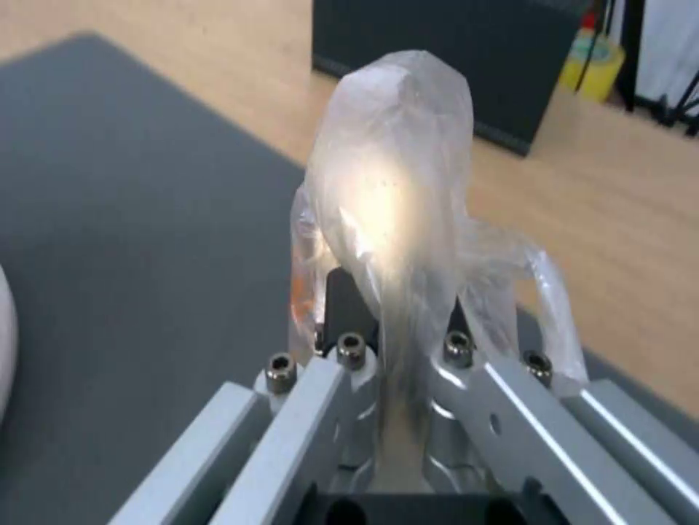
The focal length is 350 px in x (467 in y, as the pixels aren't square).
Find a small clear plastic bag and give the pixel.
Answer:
(396, 211)

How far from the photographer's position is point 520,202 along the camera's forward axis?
0.242 metres

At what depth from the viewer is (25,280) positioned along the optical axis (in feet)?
0.589

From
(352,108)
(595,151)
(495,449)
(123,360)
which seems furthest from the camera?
(595,151)

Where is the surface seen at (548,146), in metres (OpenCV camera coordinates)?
(0.157, -0.070, 0.283)

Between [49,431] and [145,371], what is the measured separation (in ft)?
0.123

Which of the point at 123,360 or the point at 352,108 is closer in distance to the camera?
the point at 352,108

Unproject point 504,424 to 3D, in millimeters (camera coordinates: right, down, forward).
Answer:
(33, 26, 76)

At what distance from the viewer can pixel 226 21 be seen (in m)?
0.358

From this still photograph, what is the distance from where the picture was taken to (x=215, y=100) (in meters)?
0.280

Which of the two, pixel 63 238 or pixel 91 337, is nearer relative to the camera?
pixel 91 337

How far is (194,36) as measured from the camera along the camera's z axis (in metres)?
0.335

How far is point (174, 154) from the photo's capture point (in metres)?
0.239

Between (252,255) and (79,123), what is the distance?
16.4cm

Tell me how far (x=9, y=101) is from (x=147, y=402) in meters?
0.235

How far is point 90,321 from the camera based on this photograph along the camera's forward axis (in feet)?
0.555

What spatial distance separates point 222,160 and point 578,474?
0.235 metres

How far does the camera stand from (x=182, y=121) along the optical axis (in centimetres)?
26.0
